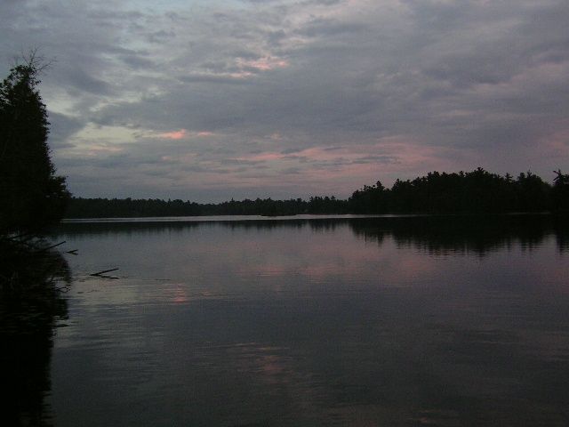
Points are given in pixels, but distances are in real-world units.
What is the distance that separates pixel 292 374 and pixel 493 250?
50279 millimetres

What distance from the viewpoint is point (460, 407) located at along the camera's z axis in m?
13.7

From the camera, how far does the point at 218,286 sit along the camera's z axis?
3778cm

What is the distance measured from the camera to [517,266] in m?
45.2

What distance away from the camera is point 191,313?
27.5 metres

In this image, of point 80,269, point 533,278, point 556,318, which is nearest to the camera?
point 556,318

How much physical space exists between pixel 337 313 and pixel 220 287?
44.0ft

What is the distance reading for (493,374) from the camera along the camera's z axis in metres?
16.4

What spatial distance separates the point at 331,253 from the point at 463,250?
16.5 metres

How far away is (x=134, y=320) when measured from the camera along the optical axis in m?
25.7

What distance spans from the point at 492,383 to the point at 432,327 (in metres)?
7.51

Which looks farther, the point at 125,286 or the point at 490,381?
the point at 125,286

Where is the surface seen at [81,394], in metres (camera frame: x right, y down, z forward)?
(-6.38, 5.68, 15.23)

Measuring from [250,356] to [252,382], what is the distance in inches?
117

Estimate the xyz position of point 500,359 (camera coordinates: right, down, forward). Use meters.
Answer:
(7.98, 5.39, 17.89)

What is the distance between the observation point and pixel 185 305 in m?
30.1

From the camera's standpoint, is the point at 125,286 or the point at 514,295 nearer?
the point at 514,295

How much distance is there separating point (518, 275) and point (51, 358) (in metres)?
35.3

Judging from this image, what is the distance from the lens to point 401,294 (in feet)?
107

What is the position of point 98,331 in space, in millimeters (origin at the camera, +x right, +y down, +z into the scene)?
(-8917, 5640, 23234)

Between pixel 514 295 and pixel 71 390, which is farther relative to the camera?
pixel 514 295

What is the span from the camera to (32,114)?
113 ft

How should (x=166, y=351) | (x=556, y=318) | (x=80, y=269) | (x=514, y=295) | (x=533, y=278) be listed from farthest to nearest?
(x=80, y=269)
(x=533, y=278)
(x=514, y=295)
(x=556, y=318)
(x=166, y=351)
